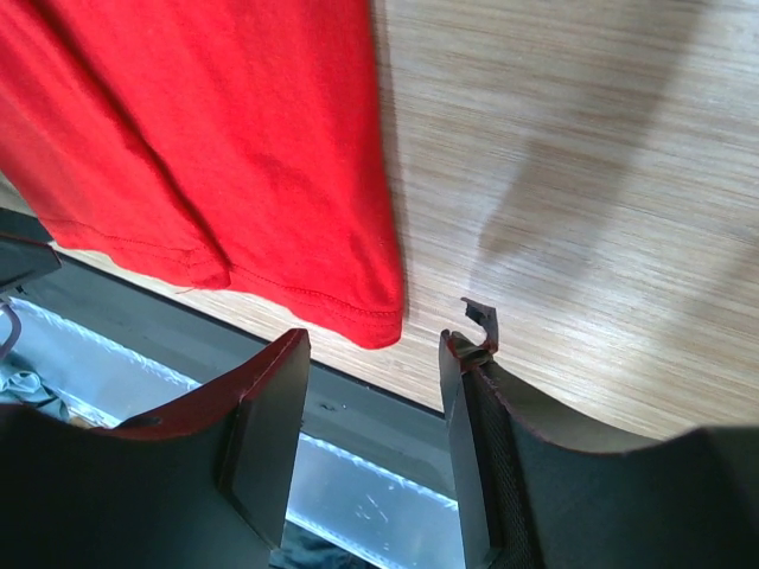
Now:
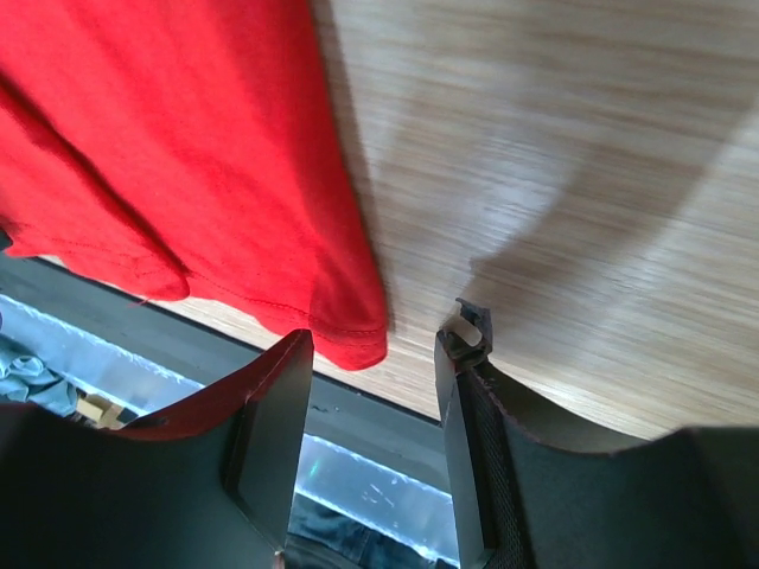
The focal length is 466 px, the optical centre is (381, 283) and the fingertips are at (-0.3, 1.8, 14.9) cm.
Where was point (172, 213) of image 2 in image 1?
[228, 211]
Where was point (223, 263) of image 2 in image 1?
[266, 255]
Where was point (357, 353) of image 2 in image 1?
[377, 333]
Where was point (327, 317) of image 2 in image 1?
[354, 300]
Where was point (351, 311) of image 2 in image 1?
[375, 294]
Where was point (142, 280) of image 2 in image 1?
[192, 270]
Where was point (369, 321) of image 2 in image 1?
[389, 303]
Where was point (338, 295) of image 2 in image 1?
[365, 280]
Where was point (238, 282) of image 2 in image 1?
[277, 271]
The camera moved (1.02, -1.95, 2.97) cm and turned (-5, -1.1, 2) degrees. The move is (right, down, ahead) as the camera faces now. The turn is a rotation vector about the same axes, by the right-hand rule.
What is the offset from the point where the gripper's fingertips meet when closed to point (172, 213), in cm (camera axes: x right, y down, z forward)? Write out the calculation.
Same point in image 1: (228, 211)
Lens distortion: small
With the camera's turn undone = (228, 211) rotated by (5, 1.1, -2) degrees = (232, 175)
Shift in x = 232 - 172 = 60 px
Pixels from centre = 232 - 381 = -149 px
Depth = (focal length · move right - pixels from centre · move ahead) / shift = (466 · 1.02 - (-149) · 2.97) / 60 = (475.32 - (-442.53)) / 60 = 917.85 / 60 = 15.3 cm
Right of the camera = (x - centre x) · depth / focal length = (172 - 381) · 15.3 / 466 = -6.9 cm
Down from the camera = (y - centre y) · depth / focal length = (213 - 283) · 15.3 / 466 = -2.3 cm
Offset = (right, down, depth) - fingertips = (-6.9, -2.3, 15.3) - (-0.3, 1.8, 14.9) = (-6.6, -4.1, 0.4) cm
Between the fingers? no
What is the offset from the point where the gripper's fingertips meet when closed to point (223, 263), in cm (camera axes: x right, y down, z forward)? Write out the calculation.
Same point in image 1: (266, 255)
Lens distortion: small
With the camera's turn undone = (266, 255) rotated by (5, 1.1, -2) degrees = (273, 218)
Shift in x = 273 - 223 = 50 px
Pixels from centre = 273 - 381 = -108 px
Depth = (focal length · move right - pixels from centre · move ahead) / shift = (466 · 1.02 - (-108) · 2.97) / 50 = (475.32 - (-320.76)) / 50 = 796.08 / 50 = 15.9 cm
Right of the camera = (x - centre x) · depth / focal length = (223 - 381) · 15.9 / 466 = -5.4 cm
Down from the camera = (y - centre y) · depth / focal length = (263 - 283) · 15.9 / 466 = -0.7 cm
Offset = (right, down, depth) - fingertips = (-5.4, -0.7, 15.9) - (-0.3, 1.8, 14.9) = (-5.1, -2.5, 1.0) cm
Between the fingers? no
